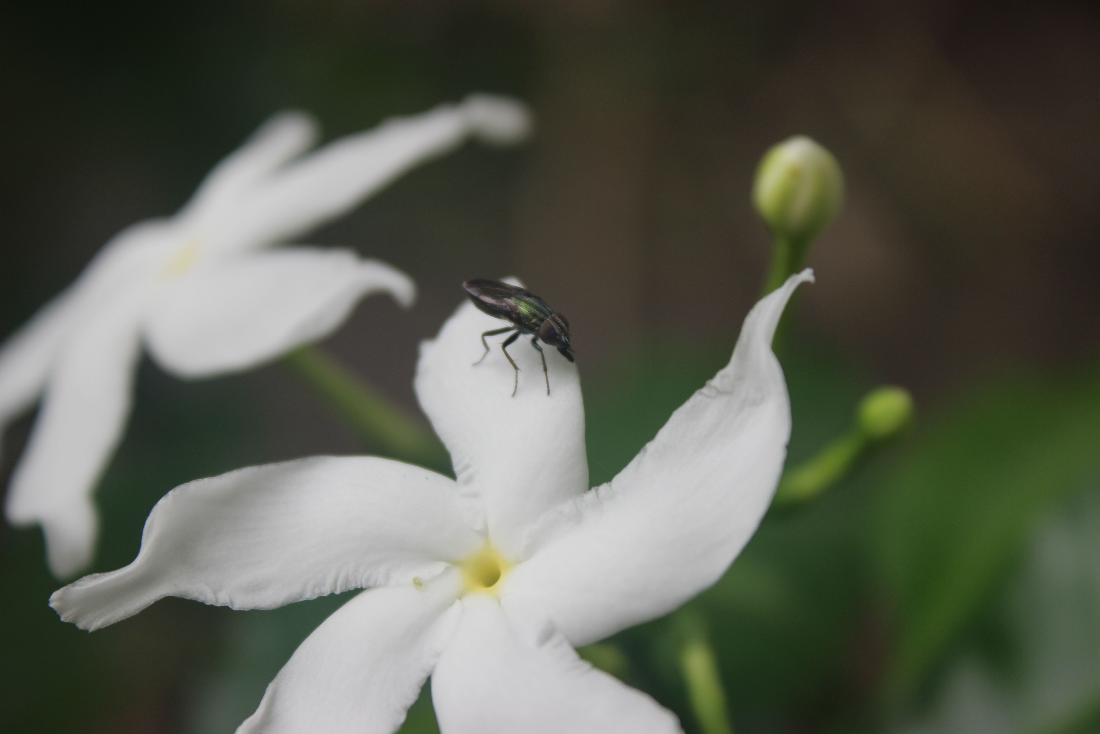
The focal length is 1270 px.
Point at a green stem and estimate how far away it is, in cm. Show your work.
Location: (368, 408)
Endpoints: (291, 352), (446, 466)
Span in the image = √((446 − 291)² + (466 − 352)²) = 192 px
Real span ≈ 1.3 cm
Depth = focal length × real span / span in the image = 1270 × 1.3 / 192 = 8.6 cm
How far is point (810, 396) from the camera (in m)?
0.111
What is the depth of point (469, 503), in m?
0.062
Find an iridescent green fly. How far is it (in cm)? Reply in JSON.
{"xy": [520, 320], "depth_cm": 6.3}
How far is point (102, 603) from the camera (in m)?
0.058
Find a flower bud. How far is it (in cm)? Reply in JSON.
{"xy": [797, 188], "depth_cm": 7.5}
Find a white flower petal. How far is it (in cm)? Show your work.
Location: (281, 539)
Endpoints: (49, 599), (452, 503)
Span in the image = √((452 − 49)² + (599 − 503)²) = 414 px
Real span ≈ 2.0 cm
Depth = focal length × real span / span in the image = 1270 × 2.0 / 414 = 6.1 cm
